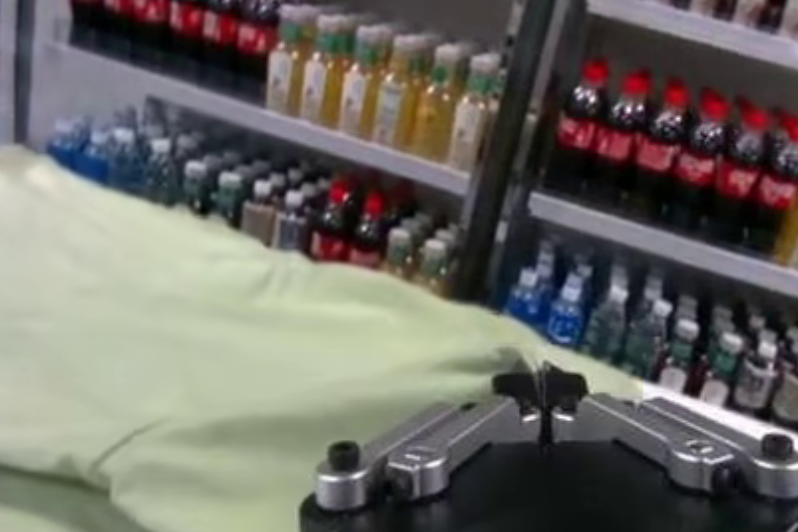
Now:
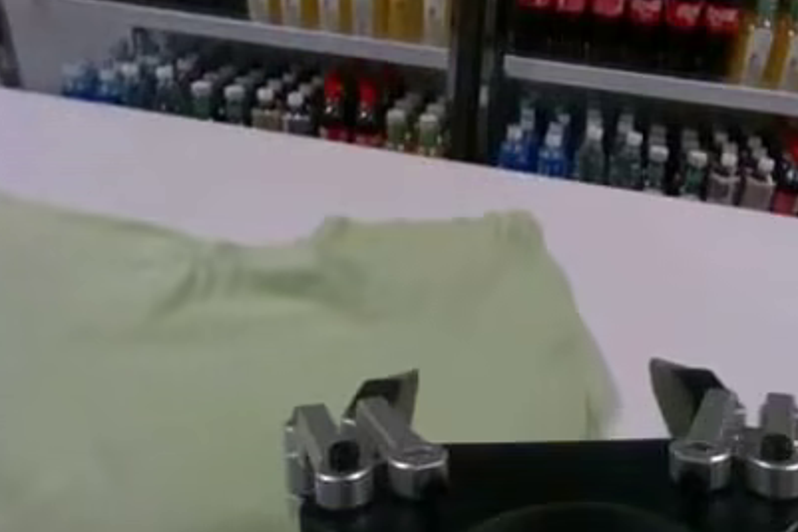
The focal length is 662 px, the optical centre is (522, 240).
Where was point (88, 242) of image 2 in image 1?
out of view
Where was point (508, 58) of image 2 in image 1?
[534, 195]
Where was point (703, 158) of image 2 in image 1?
[737, 343]
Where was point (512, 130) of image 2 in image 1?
[526, 274]
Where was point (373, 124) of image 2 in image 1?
[372, 240]
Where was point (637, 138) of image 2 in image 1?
[665, 308]
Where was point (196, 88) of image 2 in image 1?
[190, 168]
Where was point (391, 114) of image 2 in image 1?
[394, 233]
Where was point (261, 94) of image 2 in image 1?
[259, 187]
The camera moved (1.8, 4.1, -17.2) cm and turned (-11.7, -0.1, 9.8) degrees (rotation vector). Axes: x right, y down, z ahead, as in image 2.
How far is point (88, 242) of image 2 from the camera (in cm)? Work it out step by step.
Match in image 1: out of view, so can't triangulate
Depth ≈ 44.9 cm
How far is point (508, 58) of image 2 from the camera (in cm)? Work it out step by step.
Match in image 1: (534, 195)
Lens distortion: small
Without the rotation = (534, 195) rotated by (11.7, 0.1, -9.8) degrees = (516, 54)
Disparity in x = 516 - 508 = 8 px, too small to triangulate
Depth ≈ 126.3 cm
